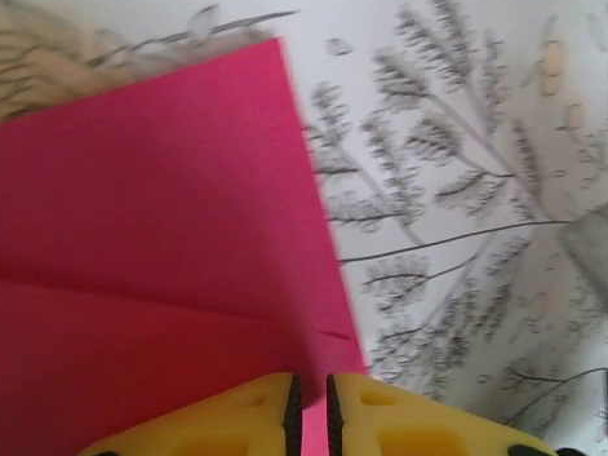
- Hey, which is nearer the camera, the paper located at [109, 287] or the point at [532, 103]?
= paper located at [109, 287]
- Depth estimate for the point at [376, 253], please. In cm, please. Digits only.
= 10.3
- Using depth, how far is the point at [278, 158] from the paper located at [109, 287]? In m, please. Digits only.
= 0.033
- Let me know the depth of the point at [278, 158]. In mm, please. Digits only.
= 83
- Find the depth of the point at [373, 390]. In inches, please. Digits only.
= 3.2
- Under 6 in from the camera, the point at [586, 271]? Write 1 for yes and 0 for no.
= 1
